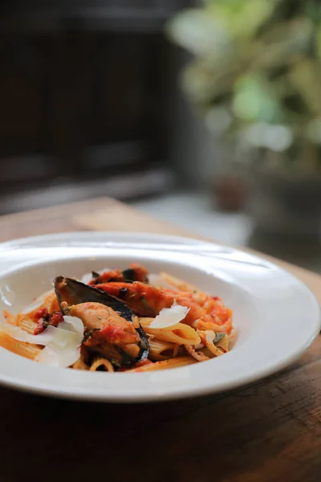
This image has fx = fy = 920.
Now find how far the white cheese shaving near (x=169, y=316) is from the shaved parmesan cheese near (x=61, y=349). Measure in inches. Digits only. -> 3.4
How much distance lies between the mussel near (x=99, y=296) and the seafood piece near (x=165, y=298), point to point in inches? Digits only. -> 1.9
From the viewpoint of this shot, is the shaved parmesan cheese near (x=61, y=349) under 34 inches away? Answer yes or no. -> yes
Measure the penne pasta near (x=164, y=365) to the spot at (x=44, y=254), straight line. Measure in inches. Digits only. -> 8.0
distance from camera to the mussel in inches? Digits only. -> 25.7
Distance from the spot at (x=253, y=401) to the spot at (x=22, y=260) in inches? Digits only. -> 9.5
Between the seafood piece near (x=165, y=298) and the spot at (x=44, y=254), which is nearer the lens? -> seafood piece near (x=165, y=298)
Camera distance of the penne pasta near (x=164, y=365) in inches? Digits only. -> 24.1
